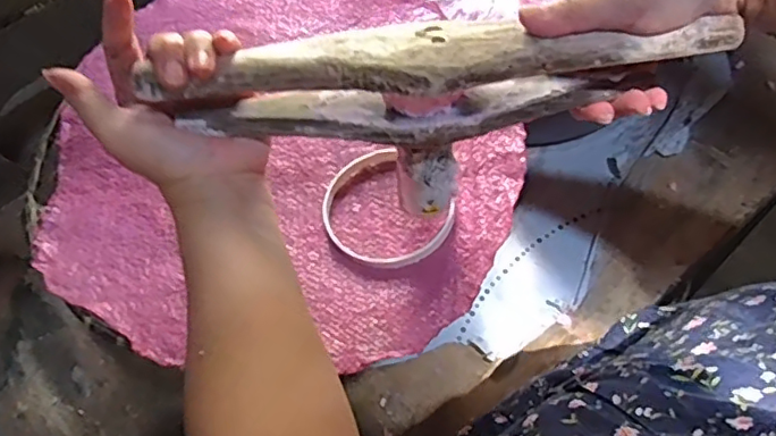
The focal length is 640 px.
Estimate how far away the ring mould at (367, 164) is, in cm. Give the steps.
Endpoints: (338, 172), (430, 254)
Actual size ≈ 8.5 cm
Size in pixels = √((430 - 338)² + (254 - 172)²) = 123 px
Depth = focal length × actual size / size in pixels = 640 × 8.5 / 123 = 44.2 cm
